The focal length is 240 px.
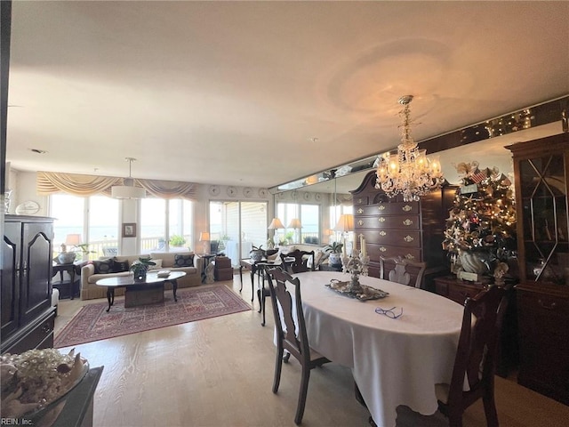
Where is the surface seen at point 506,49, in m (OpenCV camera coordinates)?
(1.39, -1.03, 1.52)

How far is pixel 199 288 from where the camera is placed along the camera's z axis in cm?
528

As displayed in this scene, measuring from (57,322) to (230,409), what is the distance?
3.36m

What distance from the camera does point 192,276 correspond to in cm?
548

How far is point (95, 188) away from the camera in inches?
216

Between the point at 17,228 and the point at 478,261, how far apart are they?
3.86 meters

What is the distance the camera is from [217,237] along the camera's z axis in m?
7.27

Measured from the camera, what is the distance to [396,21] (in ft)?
4.33

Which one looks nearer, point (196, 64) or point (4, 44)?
point (4, 44)

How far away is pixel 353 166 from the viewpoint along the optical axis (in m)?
4.30

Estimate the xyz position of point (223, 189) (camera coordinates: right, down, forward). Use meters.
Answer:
(-1.80, -0.72, 7.18)

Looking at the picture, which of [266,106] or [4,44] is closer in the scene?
[4,44]

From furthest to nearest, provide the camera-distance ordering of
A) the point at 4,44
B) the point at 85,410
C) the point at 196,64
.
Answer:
the point at 196,64 → the point at 4,44 → the point at 85,410

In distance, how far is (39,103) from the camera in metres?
2.22

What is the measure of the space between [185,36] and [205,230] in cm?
595

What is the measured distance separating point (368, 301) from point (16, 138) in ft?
15.0

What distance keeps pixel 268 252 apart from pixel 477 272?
3728 millimetres

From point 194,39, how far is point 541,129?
3031 mm

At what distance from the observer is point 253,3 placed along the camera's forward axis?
1200mm

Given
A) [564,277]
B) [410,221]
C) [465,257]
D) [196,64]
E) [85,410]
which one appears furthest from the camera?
[410,221]

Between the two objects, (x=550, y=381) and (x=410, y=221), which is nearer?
(x=550, y=381)

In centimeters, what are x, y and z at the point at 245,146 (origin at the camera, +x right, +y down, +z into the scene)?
(-56, -97, 350)

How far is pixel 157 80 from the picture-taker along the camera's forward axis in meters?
1.86
